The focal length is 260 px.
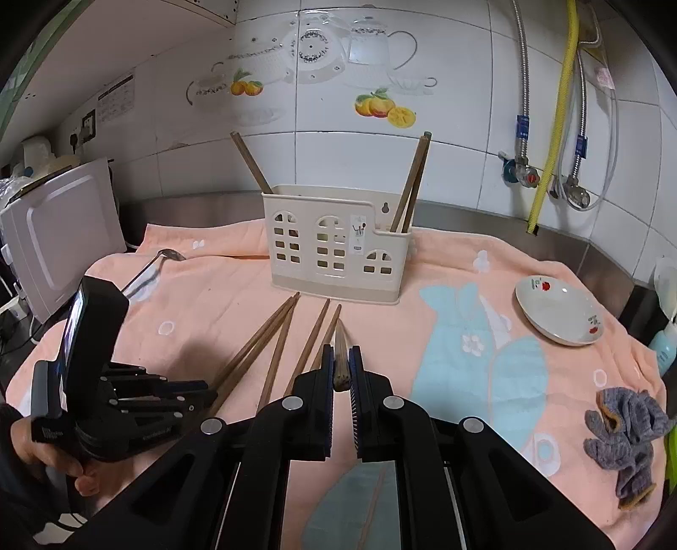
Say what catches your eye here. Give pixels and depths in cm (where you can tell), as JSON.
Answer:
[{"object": "white appliance", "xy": [64, 229]}, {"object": "grey cloth", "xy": [626, 436]}, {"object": "small white dish", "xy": [559, 309], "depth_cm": 33.5}, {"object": "metal spoon", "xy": [170, 254], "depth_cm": 40.5}, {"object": "cream utensil holder", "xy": [339, 254], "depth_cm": 33.0}]

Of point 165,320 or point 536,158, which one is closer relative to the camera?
point 165,320

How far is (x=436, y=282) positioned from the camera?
412mm

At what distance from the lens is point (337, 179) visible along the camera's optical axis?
42.3cm

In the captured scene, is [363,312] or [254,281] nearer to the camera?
[363,312]

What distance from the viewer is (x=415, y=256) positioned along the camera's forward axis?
1.455ft

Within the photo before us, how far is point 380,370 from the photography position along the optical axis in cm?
26.6

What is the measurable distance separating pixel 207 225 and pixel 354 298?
0.34m

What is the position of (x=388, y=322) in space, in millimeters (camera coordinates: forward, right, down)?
(332, 66, 45)

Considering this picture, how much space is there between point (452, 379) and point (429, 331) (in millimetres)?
80

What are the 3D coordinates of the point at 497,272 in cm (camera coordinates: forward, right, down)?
(41.8, 29.6, -2.9)

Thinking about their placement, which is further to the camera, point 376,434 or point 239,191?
point 239,191

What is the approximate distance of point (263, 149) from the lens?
0.41 metres

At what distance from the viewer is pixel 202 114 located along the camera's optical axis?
36.8cm

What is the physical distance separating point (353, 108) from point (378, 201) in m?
0.18

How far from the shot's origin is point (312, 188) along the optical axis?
1.154 feet

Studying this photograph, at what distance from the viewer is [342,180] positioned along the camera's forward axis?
1.386 feet

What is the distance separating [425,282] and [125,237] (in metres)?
0.72
